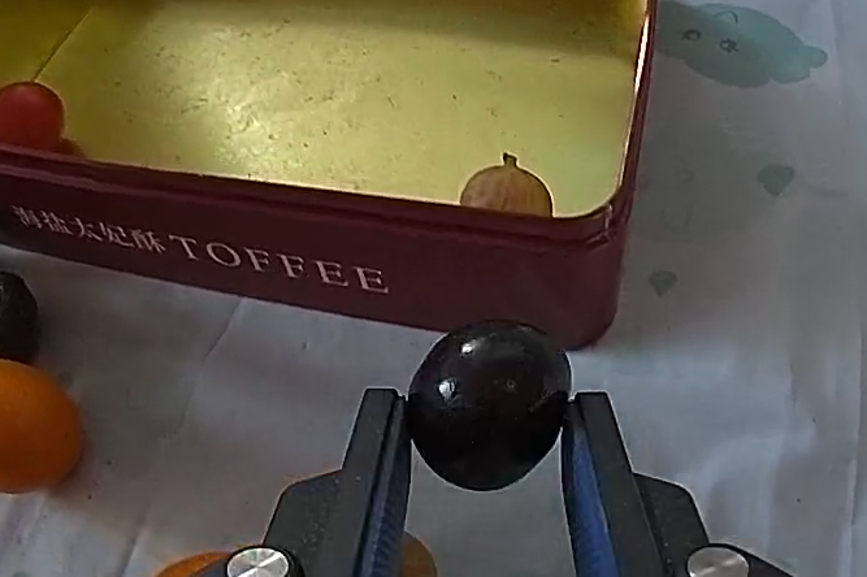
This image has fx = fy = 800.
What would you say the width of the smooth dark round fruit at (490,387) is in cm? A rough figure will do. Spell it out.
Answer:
Two centimetres
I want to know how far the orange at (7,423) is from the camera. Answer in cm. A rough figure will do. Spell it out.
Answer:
Seventeen centimetres
